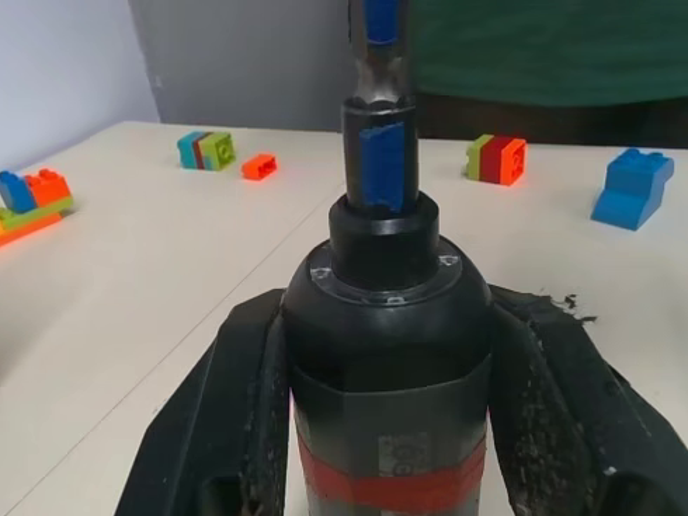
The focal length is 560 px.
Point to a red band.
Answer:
[386,483]

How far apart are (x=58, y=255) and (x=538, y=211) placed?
375 millimetres

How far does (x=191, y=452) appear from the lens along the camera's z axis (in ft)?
0.202

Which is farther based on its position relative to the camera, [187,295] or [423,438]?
[187,295]

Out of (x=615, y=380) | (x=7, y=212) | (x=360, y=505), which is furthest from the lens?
(x=7, y=212)

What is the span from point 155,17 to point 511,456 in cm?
82.4

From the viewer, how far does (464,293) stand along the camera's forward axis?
0.079 meters

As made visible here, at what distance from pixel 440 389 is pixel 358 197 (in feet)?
0.095

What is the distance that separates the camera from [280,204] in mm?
477

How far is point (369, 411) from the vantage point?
0.078m

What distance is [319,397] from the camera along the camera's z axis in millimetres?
82

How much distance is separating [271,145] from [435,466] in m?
0.565

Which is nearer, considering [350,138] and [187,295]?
[350,138]

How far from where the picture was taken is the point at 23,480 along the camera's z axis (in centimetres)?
24.8

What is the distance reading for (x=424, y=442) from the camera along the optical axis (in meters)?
0.081

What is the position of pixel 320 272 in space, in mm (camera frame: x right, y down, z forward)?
(-3, 2, 83)

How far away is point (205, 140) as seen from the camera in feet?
1.850

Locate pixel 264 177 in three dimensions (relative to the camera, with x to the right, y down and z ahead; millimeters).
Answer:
(-76, -78, 533)
